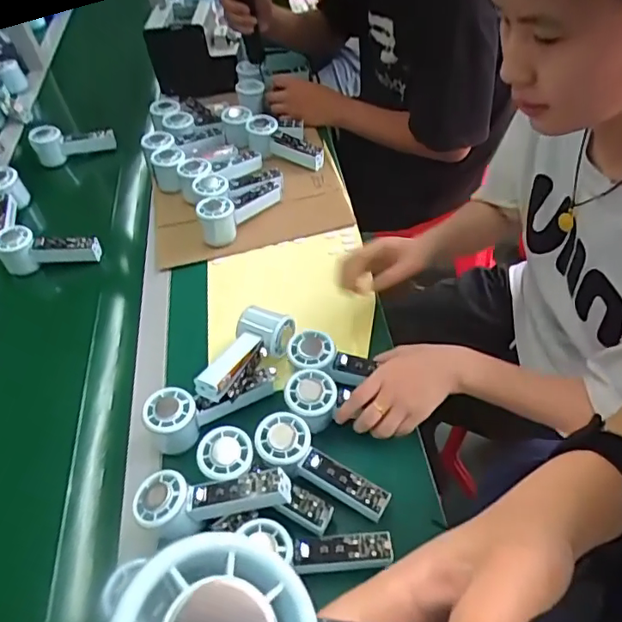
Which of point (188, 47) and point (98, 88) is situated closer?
point (188, 47)

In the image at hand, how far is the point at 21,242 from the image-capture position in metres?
0.807

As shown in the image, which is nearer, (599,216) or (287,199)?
(599,216)

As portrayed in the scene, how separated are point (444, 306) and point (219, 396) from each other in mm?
418

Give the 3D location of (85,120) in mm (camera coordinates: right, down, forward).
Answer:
(-579, -489, 1375)

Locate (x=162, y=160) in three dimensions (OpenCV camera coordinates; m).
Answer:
(-0.246, -0.250, 0.888)

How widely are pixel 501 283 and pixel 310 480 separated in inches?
20.36

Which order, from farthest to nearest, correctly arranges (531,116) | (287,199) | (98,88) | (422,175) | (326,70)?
1. (326,70)
2. (98,88)
3. (422,175)
4. (287,199)
5. (531,116)

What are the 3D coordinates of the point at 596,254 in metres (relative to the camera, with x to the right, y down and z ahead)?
(0.307, -0.061, 0.576)

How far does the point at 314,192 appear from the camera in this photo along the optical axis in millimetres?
901

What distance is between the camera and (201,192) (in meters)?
0.827

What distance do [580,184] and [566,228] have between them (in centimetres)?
5.2

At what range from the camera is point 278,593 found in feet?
0.523

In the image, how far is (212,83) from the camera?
3.613 feet

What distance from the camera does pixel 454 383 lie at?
0.580m

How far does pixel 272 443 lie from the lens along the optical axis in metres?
0.555

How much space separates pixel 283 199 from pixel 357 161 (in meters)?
0.348

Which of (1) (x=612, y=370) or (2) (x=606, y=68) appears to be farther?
(1) (x=612, y=370)

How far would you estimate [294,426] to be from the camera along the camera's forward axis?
568mm

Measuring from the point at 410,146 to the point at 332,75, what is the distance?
2.337ft

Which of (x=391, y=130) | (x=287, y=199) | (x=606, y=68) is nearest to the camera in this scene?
(x=606, y=68)

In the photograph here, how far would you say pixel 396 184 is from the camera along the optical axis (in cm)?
120.9

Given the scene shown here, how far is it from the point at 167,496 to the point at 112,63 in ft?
3.338
